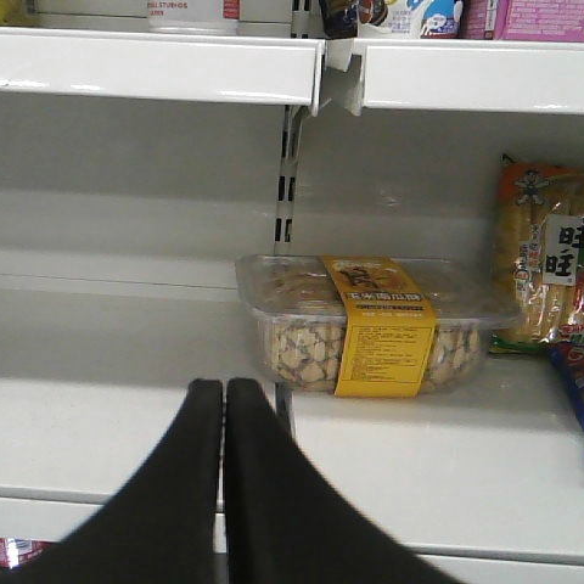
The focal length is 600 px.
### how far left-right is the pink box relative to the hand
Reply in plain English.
Best guess: 19.6 cm to the right.

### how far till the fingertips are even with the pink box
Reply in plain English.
Close to 27.5 cm.

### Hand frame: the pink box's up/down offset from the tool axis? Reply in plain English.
Roughly 7.9 cm up.

